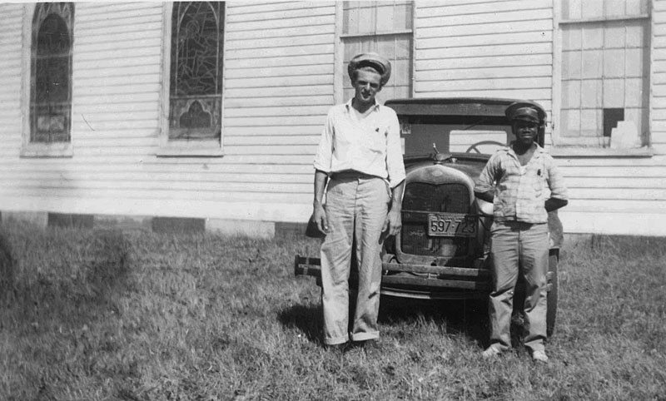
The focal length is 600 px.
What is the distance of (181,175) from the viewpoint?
1133cm

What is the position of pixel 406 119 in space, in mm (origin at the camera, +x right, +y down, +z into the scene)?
(712, -784, 5777)

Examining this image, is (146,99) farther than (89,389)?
Yes

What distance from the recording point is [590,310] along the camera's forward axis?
543 centimetres

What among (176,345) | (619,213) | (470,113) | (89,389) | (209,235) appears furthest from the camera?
(209,235)

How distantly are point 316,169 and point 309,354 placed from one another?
4.24 feet

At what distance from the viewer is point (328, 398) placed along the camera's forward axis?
3510mm

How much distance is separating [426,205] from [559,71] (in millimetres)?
4994

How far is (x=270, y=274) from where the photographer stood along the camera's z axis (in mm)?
7160

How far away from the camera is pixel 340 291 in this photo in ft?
13.6

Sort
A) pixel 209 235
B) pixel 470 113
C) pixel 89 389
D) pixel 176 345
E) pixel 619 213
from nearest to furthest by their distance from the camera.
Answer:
pixel 89 389 → pixel 176 345 → pixel 470 113 → pixel 619 213 → pixel 209 235

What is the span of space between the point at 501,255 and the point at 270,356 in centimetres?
174

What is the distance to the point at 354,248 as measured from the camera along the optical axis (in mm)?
4297

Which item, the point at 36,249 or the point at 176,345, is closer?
the point at 176,345

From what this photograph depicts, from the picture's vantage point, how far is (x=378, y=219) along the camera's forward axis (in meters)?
4.14

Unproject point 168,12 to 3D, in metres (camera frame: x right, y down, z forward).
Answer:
(-3.22, -3.67, 11.70)

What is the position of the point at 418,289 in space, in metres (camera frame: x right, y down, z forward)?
(0.66, 0.70, 4.66)

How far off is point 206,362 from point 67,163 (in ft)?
32.7

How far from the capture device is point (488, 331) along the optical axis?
4.84 meters

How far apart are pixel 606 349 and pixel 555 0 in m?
6.05

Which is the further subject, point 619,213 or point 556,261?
point 619,213

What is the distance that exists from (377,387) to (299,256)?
139 centimetres

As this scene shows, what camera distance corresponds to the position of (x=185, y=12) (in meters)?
11.7
